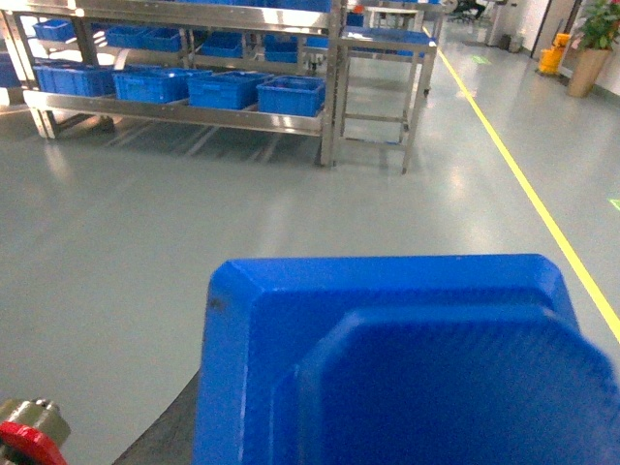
Q: Let me know the depth of point (x=335, y=33). Tell me briefly.
A: Around 6.9 ft.
Q: How far does the camera sit from point (x=109, y=90)? Answer in a sentence.
A: It's roughly 8.1 ft from the lens.
Q: From where this photo was taken, how far away is point (x=131, y=86)? Answer in a sentence.
A: The camera is 7.6 ft from point (x=131, y=86).
Q: Distance from camera: which is greater, point (x=104, y=80) or point (x=546, y=264)? Tell me briefly.
A: Looks like point (x=104, y=80).
Q: How far off is point (x=104, y=80) from point (x=222, y=378)? Tell me briefly.
A: About 9.5 ft apart.
Q: Please determine how far apart point (x=266, y=312) and point (x=546, y=264) are. Tell me briefly.
A: Estimated: 0.2 ft.
